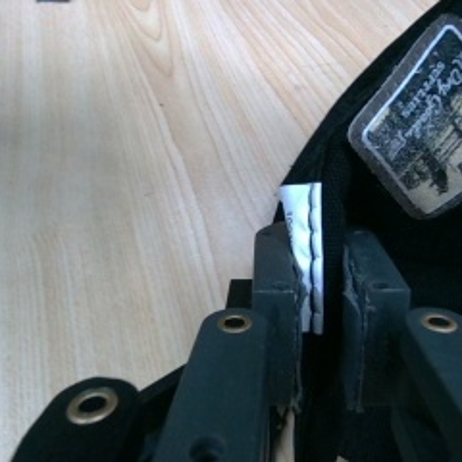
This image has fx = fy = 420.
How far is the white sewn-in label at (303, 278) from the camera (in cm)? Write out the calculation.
True size: about 3.0 cm
Edges: (300, 186), (305, 332)
Size in the image = sqrt((305 - 300)^2 + (332 - 186)^2) = 146 px
Depth = focal length * true size / size in the image = 420 * 3.0 / 146 = 8.6 cm
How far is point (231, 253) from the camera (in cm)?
16.9
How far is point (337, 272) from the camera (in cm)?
8.6
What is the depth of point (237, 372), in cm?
5.7
